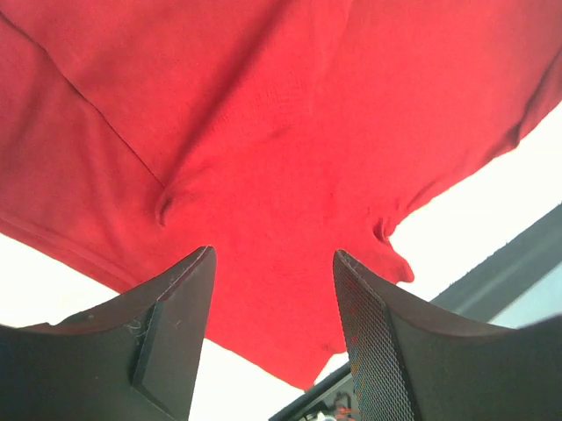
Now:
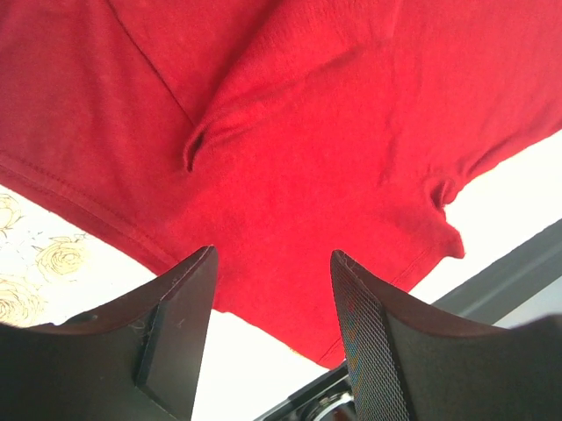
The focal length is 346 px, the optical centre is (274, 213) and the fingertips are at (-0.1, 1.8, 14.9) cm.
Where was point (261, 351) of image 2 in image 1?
[237, 373]
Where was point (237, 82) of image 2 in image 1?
[196, 155]
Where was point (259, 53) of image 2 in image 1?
[211, 133]
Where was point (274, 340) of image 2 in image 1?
[248, 362]
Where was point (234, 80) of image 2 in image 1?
[194, 153]
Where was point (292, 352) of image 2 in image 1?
[266, 374]
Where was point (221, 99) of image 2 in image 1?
[184, 168]
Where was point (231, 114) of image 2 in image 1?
[193, 178]
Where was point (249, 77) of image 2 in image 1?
[205, 151]
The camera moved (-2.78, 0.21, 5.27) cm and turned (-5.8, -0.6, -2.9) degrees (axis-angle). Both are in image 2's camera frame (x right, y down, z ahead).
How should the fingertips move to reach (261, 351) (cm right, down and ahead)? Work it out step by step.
In image 1: (237, 373)
Lens distortion: small
Corrected for the turn = (237, 373) rotated by (5.8, 0.6, 2.9) degrees = (235, 330)
Parallax in x = 235 - 261 = -26 px
Pixels from centre = 235 - 274 = -39 px
Depth = (focal length * move right - pixels from centre * move ahead) / parallax = (346 * (-2.78) - (-39) * 5.27) / (-26) = (-961.88 - (-205.53)) / (-26) = -756.35 / (-26) = 29.1 cm
Right of the camera = (x - centre x) * depth / focal length = (261 - 274) * 29.1 / 346 = -1.1 cm
Down from the camera = (y - centre y) * depth / focal length = (351 - 213) * 29.1 / 346 = 11.6 cm
Offset = (right, down, depth) - fingertips = (-1.1, 11.6, 29.1) - (-0.1, 1.8, 14.9) = (-1.0, 9.8, 14.2) cm
If I closed now, would that point be between the fingertips? no
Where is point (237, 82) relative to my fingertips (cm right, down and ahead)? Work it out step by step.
In image 1: (196, 155)
Lens distortion: small
Corrected for the turn = (196, 155) rotated by (5.8, 0.6, 2.9) degrees = (202, 115)
Parallax in x = 202 - 237 = -35 px
Pixels from centre = 202 - 274 = -72 px
Depth = (focal length * move right - pixels from centre * move ahead) / parallax = (346 * (-2.78) - (-72) * 5.27) / (-35) = (-961.88 - (-379.44)) / (-35) = -582.44 / (-35) = 16.6 cm
Right of the camera = (x - centre x) * depth / focal length = (237 - 274) * 16.6 / 346 = -1.8 cm
Down from the camera = (y - centre y) * depth / focal length = (82 - 213) * 16.6 / 346 = -6.3 cm
Offset = (right, down, depth) - fingertips = (-1.8, -6.3, 16.6) - (-0.1, 1.8, 14.9) = (-1.7, -8.1, 1.7) cm
If I closed now, would that point be between the fingertips? no
